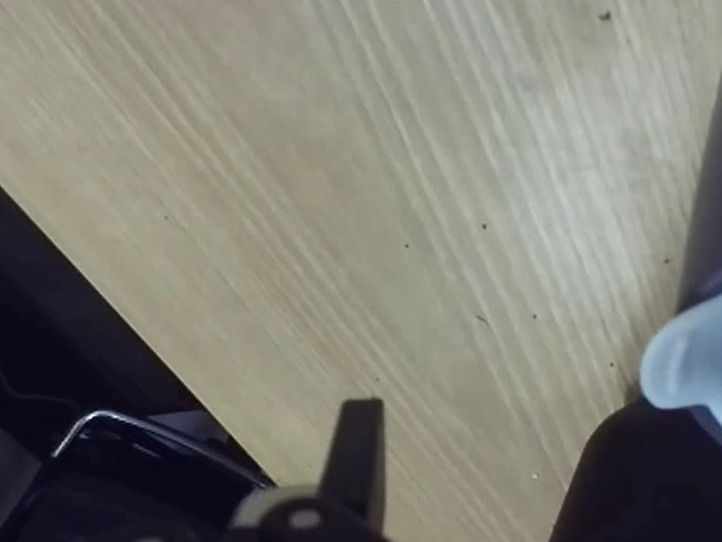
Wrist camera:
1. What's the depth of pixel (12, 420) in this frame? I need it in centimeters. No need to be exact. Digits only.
274
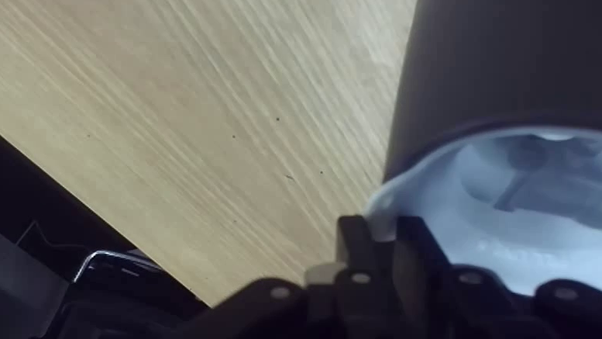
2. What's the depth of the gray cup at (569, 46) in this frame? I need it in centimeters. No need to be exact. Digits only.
13
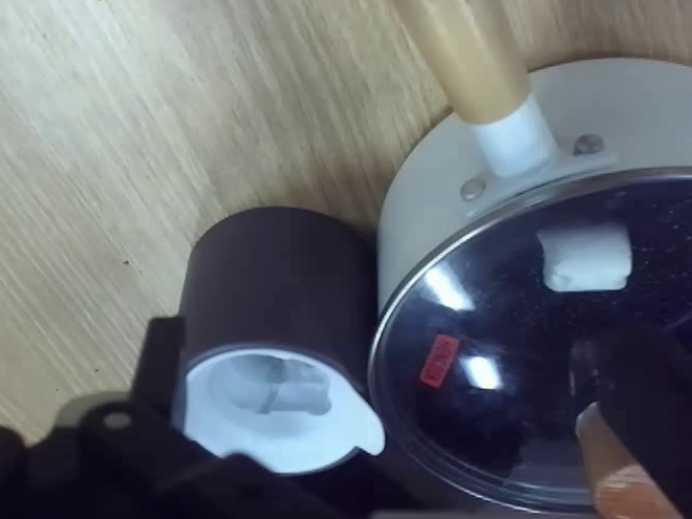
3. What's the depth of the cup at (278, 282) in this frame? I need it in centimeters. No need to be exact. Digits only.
30
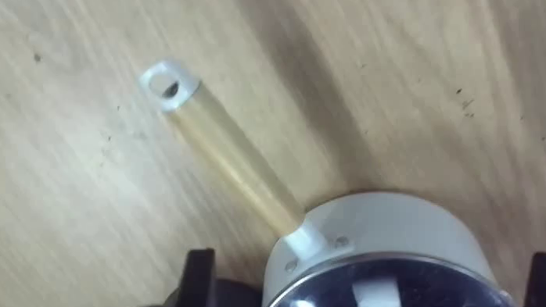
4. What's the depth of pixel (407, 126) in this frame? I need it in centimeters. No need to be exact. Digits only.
37
